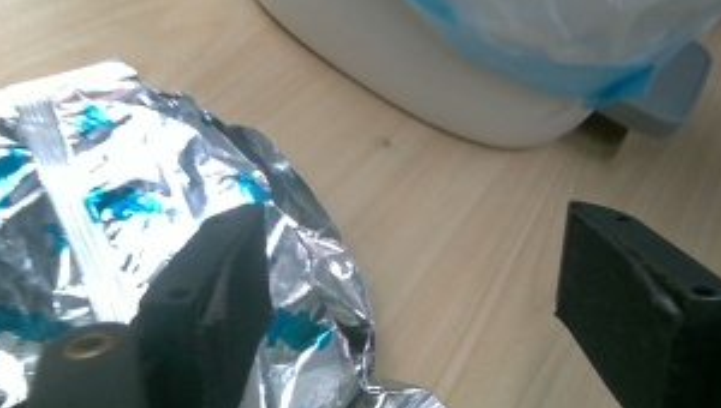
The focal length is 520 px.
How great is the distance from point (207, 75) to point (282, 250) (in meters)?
0.092

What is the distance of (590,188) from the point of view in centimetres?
22.0

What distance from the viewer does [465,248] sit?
0.617ft

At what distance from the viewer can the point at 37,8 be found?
8.03 inches

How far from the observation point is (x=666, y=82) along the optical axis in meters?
0.217

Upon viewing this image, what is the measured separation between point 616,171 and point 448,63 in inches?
3.88

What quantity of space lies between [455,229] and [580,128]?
0.307 ft

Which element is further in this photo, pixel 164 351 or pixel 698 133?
pixel 698 133

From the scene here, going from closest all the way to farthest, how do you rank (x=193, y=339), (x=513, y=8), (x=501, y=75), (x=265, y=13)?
(x=193, y=339), (x=513, y=8), (x=501, y=75), (x=265, y=13)

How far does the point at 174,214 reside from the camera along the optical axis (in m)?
0.157

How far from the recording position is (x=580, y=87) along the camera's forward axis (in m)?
0.169

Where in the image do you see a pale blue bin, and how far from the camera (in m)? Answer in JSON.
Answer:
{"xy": [433, 51], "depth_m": 0.187}

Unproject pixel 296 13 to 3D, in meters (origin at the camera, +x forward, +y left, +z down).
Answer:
(0.216, 0.026, -0.079)

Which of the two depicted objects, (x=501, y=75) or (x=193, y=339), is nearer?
(x=193, y=339)

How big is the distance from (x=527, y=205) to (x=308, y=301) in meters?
0.104

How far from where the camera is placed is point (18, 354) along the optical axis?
0.432ft

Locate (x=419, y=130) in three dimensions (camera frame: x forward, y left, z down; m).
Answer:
(0.215, -0.024, -0.030)

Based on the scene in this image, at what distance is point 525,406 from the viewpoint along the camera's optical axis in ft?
0.525
